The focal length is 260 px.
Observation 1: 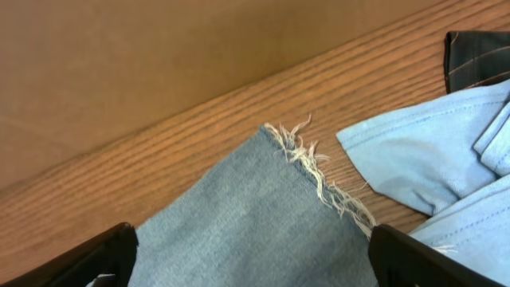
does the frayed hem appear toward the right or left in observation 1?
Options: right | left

right

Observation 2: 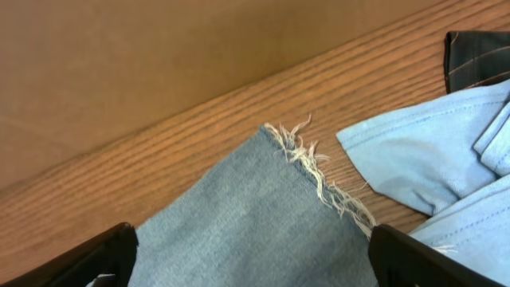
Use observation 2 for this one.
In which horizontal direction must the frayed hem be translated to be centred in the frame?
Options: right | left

left

